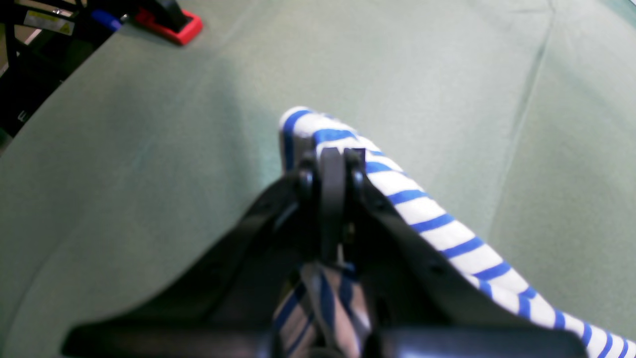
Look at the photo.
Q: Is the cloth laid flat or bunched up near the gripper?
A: bunched up
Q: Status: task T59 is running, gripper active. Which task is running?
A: Task T59 is running.
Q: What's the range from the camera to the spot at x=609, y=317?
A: ~154 mm
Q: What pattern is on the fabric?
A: striped
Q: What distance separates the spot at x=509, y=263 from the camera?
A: ~166 mm
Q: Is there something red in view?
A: Yes, near the top left.
